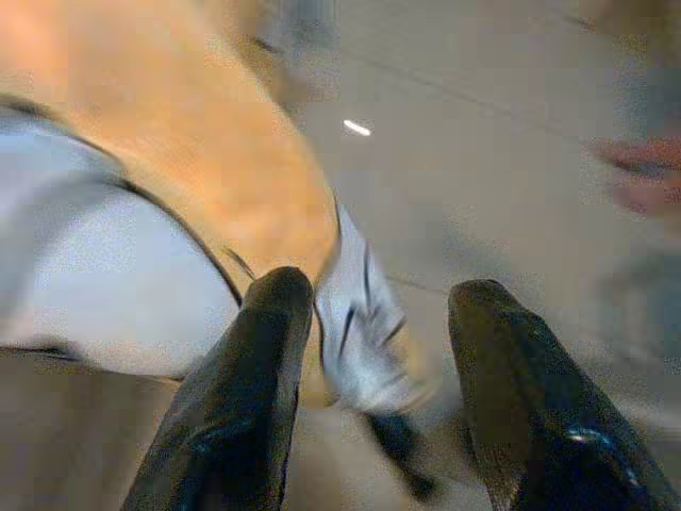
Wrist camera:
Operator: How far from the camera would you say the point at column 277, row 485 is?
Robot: 7.1 centimeters
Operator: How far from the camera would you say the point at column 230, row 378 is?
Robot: 6.4 centimeters
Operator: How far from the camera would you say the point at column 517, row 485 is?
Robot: 6.7 centimeters
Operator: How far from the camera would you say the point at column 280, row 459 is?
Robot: 7.1 centimeters
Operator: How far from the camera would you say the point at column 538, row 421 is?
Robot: 6.1 centimeters
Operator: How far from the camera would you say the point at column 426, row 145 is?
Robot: 90.0 centimeters
